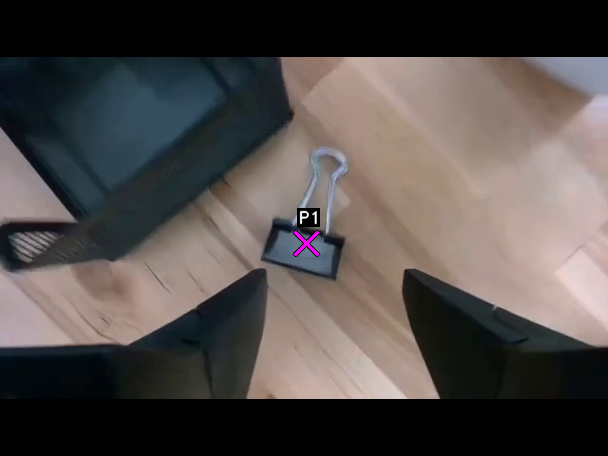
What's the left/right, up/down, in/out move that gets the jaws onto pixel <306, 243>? 1.2 centimetres to the left, 0.0 centimetres up, 3.2 centimetres forward.
